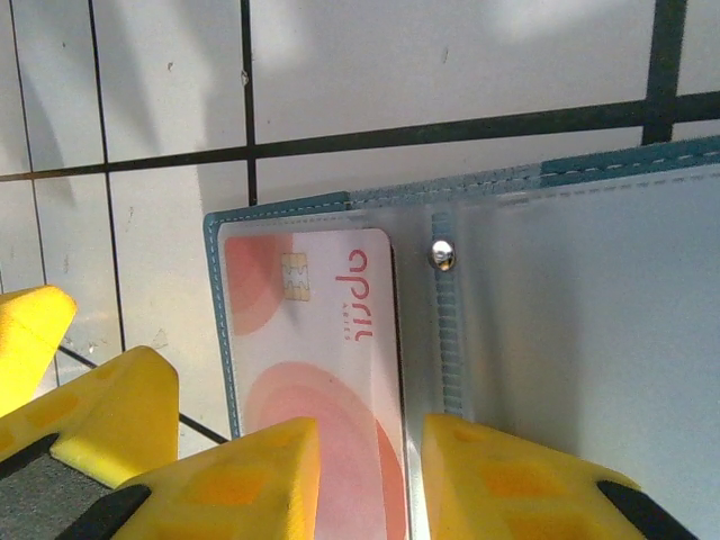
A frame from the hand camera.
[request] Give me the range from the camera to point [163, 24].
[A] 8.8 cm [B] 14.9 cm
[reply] B
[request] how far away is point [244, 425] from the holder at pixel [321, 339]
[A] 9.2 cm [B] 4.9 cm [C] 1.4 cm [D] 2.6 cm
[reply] B
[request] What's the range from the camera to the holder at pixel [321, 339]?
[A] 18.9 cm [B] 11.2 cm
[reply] B
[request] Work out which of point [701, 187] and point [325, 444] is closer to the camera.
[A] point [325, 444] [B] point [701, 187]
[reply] B
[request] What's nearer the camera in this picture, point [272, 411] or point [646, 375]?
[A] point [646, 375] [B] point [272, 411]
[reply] A
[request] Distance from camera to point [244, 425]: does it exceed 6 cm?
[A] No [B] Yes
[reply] B
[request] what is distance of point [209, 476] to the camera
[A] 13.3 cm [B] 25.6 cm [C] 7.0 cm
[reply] C
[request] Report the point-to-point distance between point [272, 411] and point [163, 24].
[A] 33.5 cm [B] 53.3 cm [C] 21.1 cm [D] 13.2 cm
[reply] D
